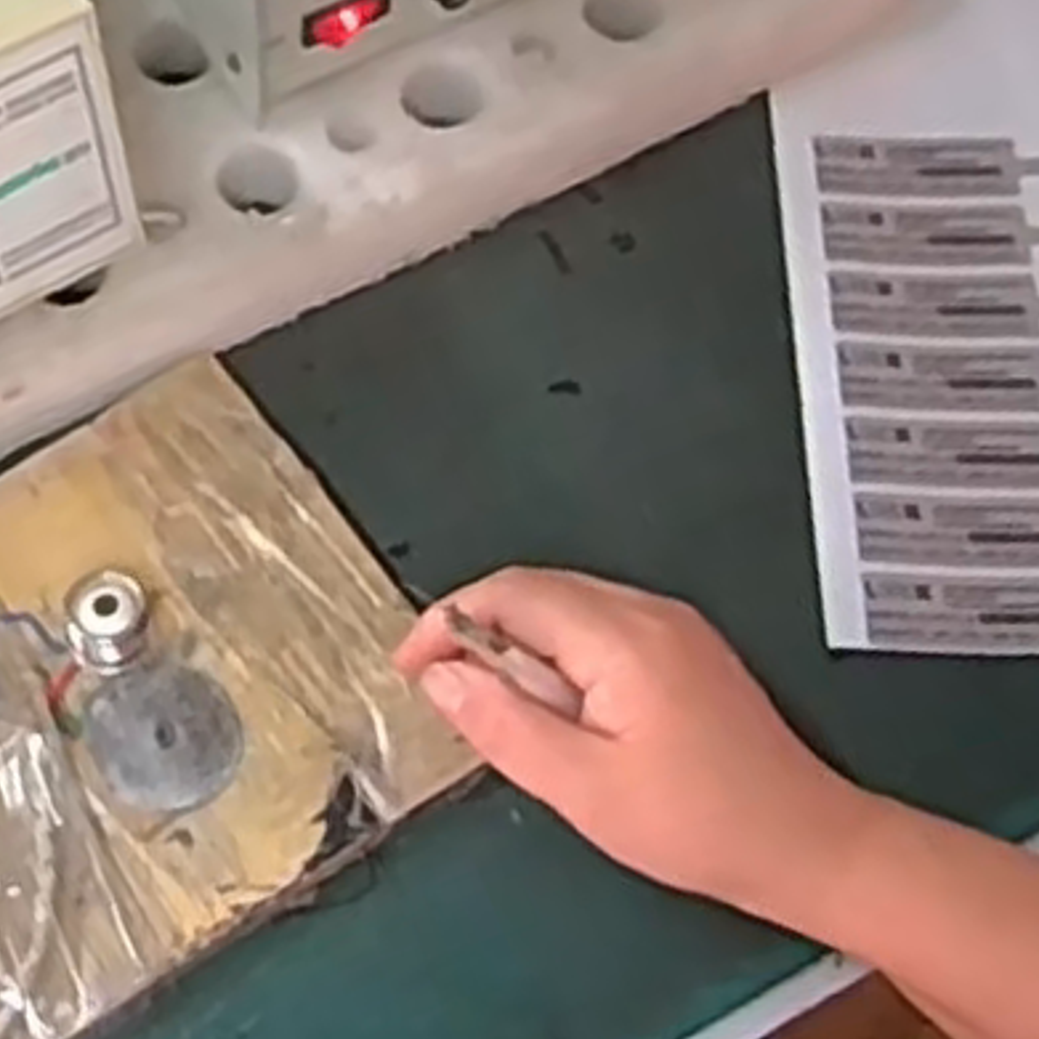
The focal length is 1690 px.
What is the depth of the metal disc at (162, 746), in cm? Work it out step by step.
Endpoints: (79, 736), (243, 736)
Physical size ≈ 4.9 cm
Apparent size = 243 - 79 = 164 px
Depth = focal length · physical size / apparent size = 1690 · 4.9 / 164 = 50.5 cm
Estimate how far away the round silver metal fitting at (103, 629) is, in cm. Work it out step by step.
Endpoints: (108, 570), (108, 675)
Physical size ≈ 3.1 cm
Apparent size = 675 - 570 = 105 px
Depth = focal length · physical size / apparent size = 1690 · 3.1 / 105 = 49.9 cm
